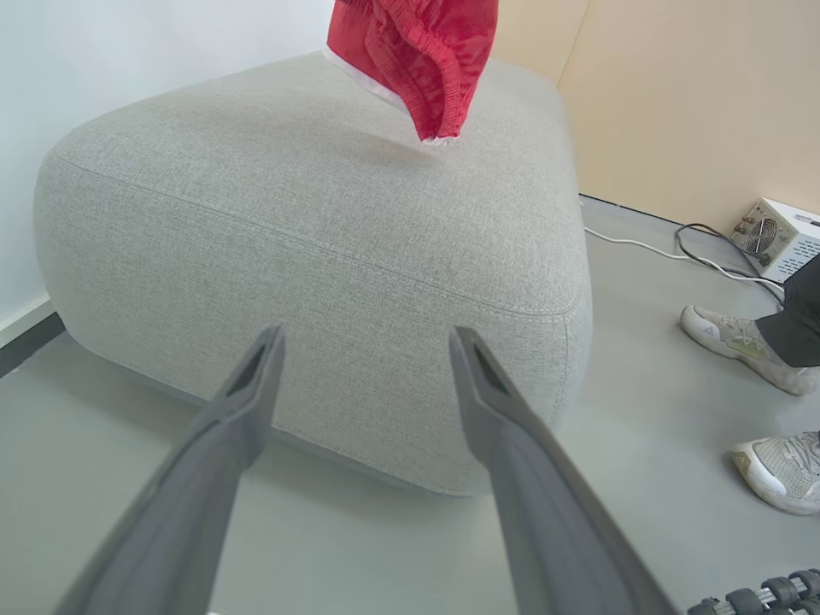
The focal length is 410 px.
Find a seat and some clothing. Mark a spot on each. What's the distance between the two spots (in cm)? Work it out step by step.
Seat: pixel (330, 222), depth ≈ 33.2 cm
Clothing: pixel (419, 52), depth ≈ 32.0 cm
Difference in the image plane ≈ 15.0 cm
Depth difference = 33.2 − 32.0 = 1.2 cm
Total distance = √(difference in the image plane² + depth difference²) = √(15.0² + 1.2²) = 15.0 cm
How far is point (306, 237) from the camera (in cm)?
32.9
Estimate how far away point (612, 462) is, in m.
0.588
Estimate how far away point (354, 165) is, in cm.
37.1
